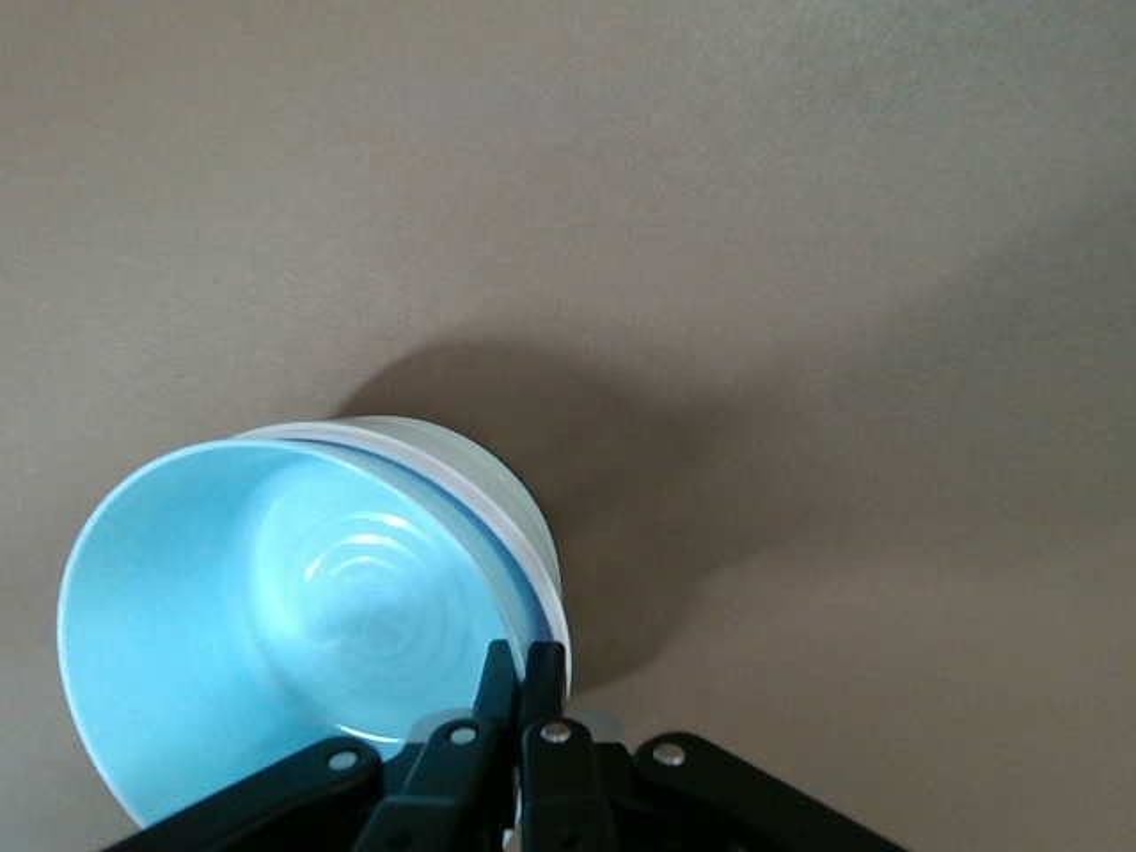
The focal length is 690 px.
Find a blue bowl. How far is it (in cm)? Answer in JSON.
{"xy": [270, 599], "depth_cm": 20.0}
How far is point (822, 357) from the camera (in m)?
0.186
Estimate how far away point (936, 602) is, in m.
0.199
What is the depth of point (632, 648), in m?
0.220
